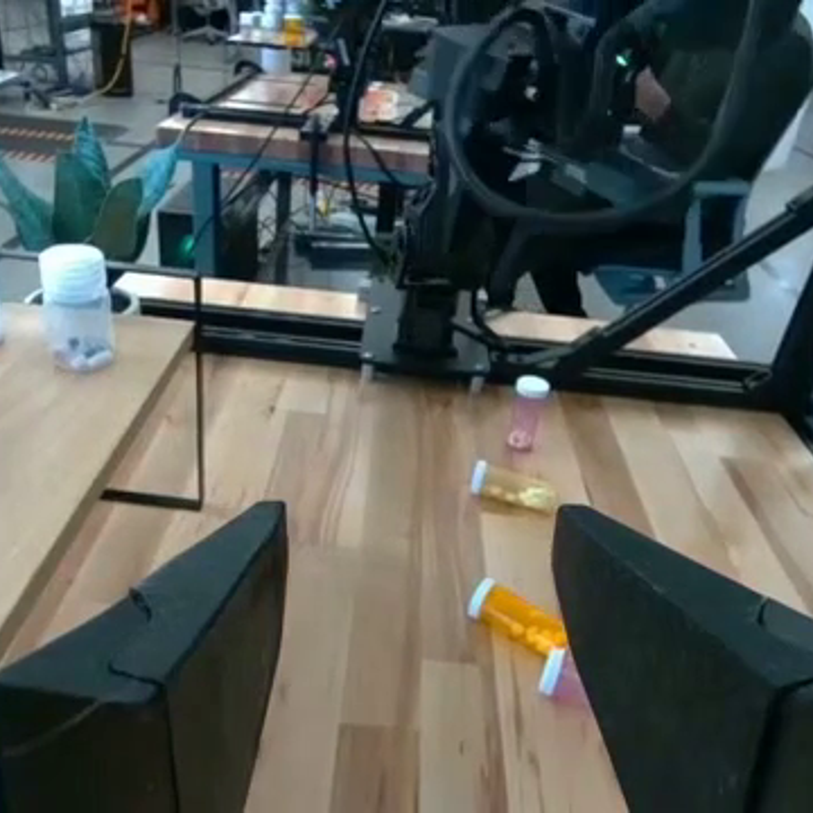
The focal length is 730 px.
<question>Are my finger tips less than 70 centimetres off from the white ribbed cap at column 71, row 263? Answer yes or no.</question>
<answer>yes</answer>
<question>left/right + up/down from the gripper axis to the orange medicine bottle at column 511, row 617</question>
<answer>right by 7.7 centimetres; down by 21.7 centimetres</answer>
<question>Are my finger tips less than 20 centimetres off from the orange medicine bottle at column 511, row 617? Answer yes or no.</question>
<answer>no</answer>
